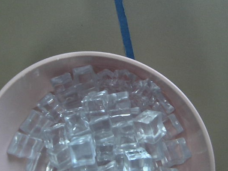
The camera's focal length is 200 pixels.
The pink bowl seen at (x=195, y=125) is at a depth of 165 mm.
Point (x=142, y=19) appears at a camera distance of 242 mm.
The camera depth at point (x=204, y=141) is 158 mm.
Straight-line distance, point (x=135, y=46) to the pink bowl seen at (x=195, y=125): 123 mm.
The distance between the camera and point (x=164, y=54) comes out to 244 mm.
In terms of distance to the camera, between point (x=82, y=17) and point (x=127, y=89) the larger belongs to point (x=82, y=17).
